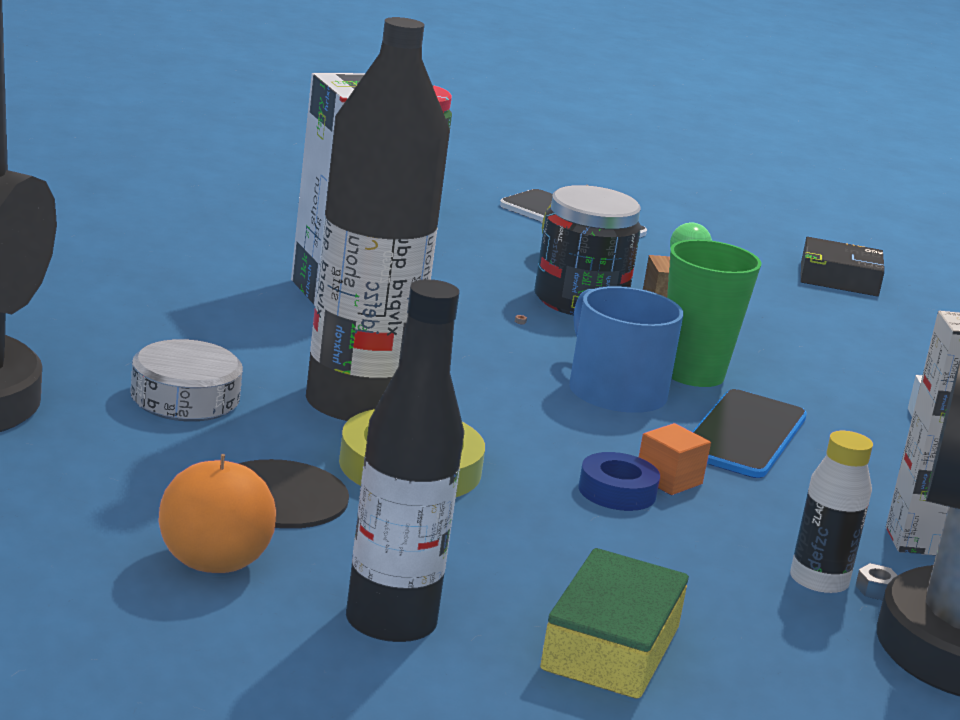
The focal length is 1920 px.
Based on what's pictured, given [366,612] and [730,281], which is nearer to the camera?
[366,612]

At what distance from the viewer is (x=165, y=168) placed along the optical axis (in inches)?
79.43

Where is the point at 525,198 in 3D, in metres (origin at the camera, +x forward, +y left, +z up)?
(2.058, -0.049, 0.173)

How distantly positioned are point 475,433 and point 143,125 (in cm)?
83.4

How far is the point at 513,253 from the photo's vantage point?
191.9cm

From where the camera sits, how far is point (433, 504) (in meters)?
1.190

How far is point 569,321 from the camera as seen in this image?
1771 mm

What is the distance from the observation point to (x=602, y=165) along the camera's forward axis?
7.331ft

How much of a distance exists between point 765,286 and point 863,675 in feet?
2.372

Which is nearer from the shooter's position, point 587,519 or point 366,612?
point 366,612

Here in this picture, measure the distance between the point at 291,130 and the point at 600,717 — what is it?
1167 mm

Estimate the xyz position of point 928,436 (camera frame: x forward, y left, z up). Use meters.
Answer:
(1.393, -0.325, -0.055)

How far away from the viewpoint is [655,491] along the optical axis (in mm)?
1446

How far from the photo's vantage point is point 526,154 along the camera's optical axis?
2.235m

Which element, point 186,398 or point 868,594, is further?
point 186,398

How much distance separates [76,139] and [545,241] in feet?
1.918

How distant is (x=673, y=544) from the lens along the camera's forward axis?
4.580 ft
